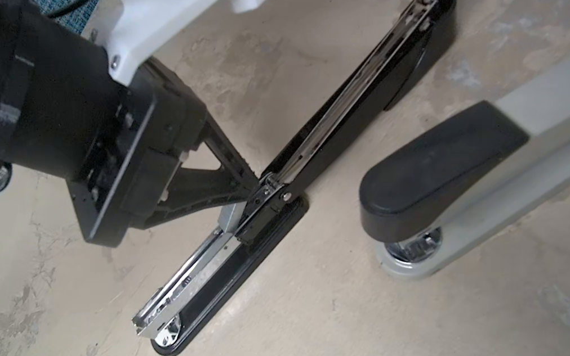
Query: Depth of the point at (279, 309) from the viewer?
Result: Maybe 24.1 cm.
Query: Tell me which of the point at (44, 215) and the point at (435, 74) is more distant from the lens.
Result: The point at (44, 215) is the more distant one.
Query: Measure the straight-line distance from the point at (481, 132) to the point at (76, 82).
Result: Around 15.9 cm, point to point.
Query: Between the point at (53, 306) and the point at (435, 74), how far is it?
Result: Roughly 38.9 cm in a straight line.
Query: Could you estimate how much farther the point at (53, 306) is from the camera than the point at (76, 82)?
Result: Something like 21.5 cm.
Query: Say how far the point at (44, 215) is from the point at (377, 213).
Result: They're about 43.1 cm apart.
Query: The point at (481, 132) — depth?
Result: Close to 16.9 cm.
